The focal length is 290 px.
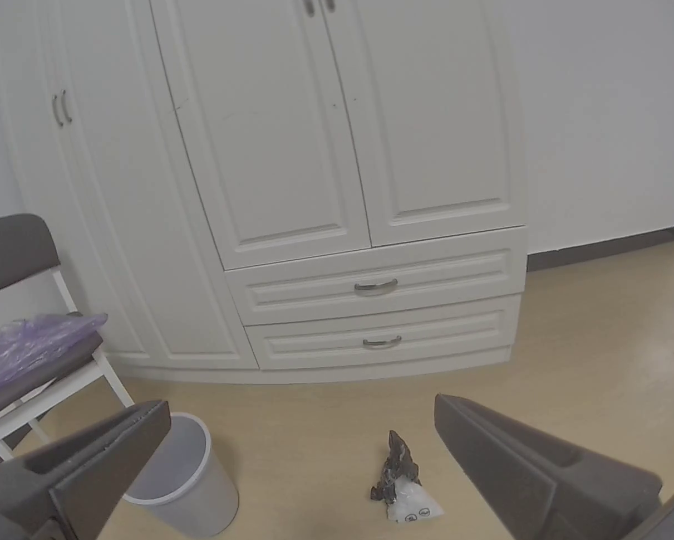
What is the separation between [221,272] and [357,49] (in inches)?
25.34

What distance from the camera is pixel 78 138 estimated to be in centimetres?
59.0

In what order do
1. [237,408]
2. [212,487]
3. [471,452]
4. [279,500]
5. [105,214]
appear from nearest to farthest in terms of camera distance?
[471,452]
[212,487]
[279,500]
[105,214]
[237,408]

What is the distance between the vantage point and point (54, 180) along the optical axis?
64.5 cm

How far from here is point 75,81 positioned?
51.6 cm

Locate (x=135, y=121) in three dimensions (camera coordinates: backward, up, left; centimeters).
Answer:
(-57.9, 38.7, 51.4)

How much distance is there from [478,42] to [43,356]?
3.804 feet

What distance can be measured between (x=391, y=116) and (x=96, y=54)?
0.81 metres

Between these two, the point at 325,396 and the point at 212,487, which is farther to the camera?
the point at 325,396

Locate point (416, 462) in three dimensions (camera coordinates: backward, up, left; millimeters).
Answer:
(-619, -460, -203)

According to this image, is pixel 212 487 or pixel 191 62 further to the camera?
pixel 191 62

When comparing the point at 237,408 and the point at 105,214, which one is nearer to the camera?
the point at 105,214

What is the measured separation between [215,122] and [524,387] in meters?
1.09

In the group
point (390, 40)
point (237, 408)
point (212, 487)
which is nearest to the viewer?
point (212, 487)

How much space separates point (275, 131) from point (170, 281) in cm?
54.0

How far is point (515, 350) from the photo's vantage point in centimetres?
88.1

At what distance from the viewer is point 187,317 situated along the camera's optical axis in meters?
0.83

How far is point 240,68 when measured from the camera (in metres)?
0.53

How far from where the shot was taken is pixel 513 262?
0.69 metres

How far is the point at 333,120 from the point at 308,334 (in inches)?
22.36

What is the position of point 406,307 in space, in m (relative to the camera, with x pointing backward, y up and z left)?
(-0.760, -0.100, -0.184)

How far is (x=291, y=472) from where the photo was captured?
63.3 centimetres

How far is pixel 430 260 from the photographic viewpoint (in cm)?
70.2
